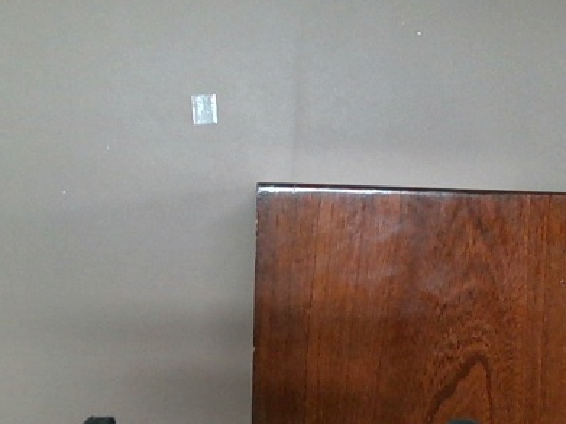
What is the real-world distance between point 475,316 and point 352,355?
0.09 meters

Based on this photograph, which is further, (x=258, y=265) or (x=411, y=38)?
(x=411, y=38)

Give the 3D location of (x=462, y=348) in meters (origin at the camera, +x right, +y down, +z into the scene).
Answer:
(0.124, 0.094, 0.382)

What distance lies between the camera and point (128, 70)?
22.57 inches

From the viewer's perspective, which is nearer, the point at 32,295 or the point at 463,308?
the point at 463,308

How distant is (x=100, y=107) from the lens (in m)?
0.57

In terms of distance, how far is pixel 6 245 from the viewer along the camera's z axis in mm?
575

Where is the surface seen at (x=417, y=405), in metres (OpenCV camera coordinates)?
(0.094, 0.136, 0.382)

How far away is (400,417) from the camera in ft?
1.25

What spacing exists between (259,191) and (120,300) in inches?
11.08

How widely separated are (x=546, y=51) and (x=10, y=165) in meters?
0.56

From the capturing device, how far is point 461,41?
0.58 meters

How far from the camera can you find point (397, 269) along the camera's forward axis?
0.38 metres

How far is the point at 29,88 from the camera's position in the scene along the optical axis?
0.57 m

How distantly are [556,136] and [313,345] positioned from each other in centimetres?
37.8

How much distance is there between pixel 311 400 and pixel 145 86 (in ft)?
1.18

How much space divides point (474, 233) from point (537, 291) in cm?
6.2

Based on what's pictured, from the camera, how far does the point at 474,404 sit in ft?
1.26

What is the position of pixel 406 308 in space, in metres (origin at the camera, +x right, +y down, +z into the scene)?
(0.084, 0.066, 0.379)

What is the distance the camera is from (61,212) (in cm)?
57.5
